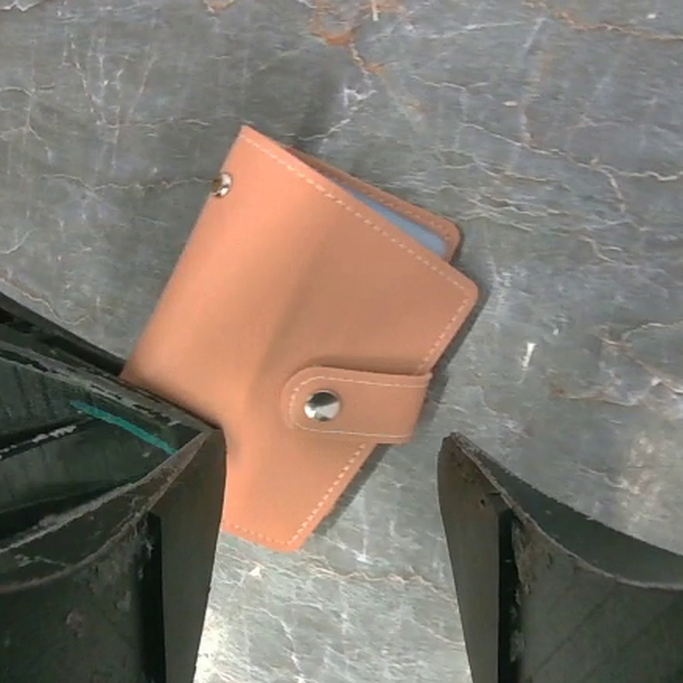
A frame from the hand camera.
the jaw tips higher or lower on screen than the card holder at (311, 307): Lower.
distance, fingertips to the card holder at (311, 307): 38 millimetres.
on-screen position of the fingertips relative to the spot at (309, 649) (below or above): Above.
